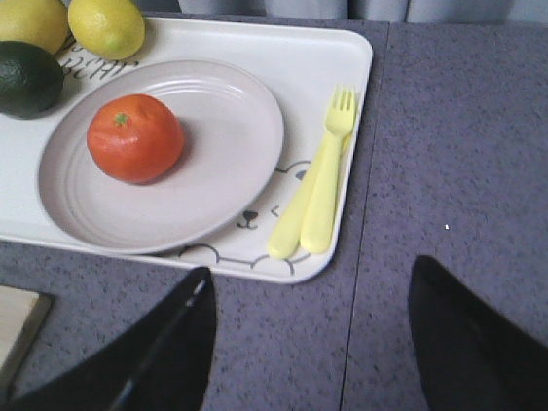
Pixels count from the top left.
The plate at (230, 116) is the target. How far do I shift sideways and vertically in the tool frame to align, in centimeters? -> Left by 7.6 cm, down by 3.8 cm
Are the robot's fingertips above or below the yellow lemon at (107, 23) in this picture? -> Below
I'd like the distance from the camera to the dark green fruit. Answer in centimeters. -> Roughly 41.6 cm
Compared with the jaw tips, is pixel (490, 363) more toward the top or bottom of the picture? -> Bottom
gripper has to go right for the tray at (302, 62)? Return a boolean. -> False
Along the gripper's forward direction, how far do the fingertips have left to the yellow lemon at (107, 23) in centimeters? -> Roughly 35.9 cm
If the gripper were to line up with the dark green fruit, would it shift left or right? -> Left
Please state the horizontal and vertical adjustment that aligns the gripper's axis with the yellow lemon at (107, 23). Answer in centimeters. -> Left by 18.9 cm, up by 3.8 cm
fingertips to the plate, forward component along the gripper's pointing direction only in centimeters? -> Roughly 32.0 cm
